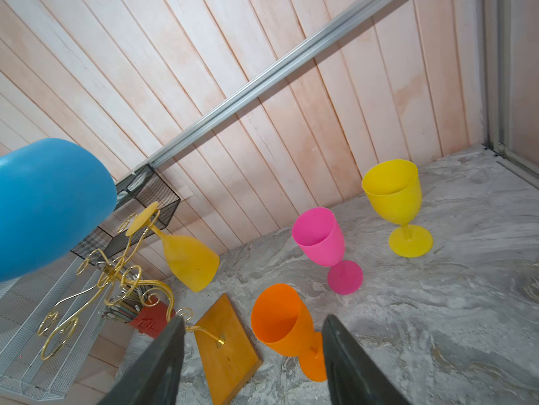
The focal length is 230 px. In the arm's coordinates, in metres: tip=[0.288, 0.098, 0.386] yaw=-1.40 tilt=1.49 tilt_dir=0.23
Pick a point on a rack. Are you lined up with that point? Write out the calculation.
Rack: at (112, 277)
Where the gripper would land if lowered vertically: below the image
Gap right in the image ≈ -0.311 m
Gap up in the image ≈ 0.204 m
Image right, in the arm's axes = (cos(yaw), sin(yaw)) = (cos(-1.40), sin(-1.40)) = (0.170, -0.985)
Image up, in the arm's axes = (-sin(yaw), cos(yaw)) = (0.985, 0.170)
Move = gap right · image right + gap up · image up = -0.311 · (0.170, -0.985) + 0.204 · (0.985, 0.170) = (0.148, 0.341) m
New position = tip + move = (0.288, 0.098) + (0.148, 0.341) = (0.436, 0.439) m
Distance to move = √(0.148² + 0.341²) = 0.372 m
Lined up (within 0.02 m)? 0.372 ≥ 0.02, so no
